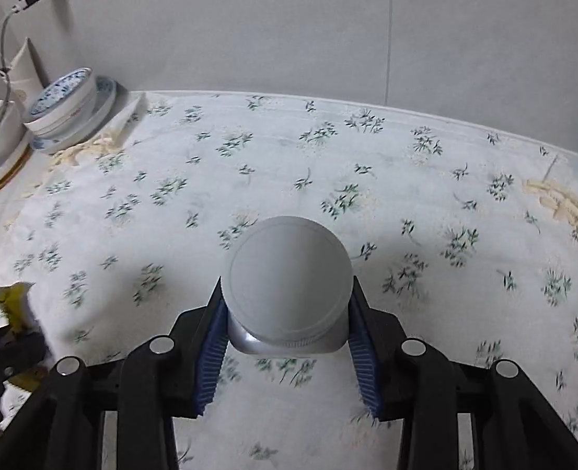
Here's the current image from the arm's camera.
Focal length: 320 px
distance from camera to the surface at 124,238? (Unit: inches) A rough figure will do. That's 13 inches.
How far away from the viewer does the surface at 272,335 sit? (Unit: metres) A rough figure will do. 0.09 metres or so.
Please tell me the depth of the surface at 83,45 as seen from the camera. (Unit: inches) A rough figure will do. Maybe 17 inches.
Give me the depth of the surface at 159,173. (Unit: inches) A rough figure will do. Close to 15 inches.
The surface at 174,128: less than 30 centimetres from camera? No
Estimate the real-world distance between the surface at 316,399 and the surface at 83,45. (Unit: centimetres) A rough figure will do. Straight line: 65 centimetres.
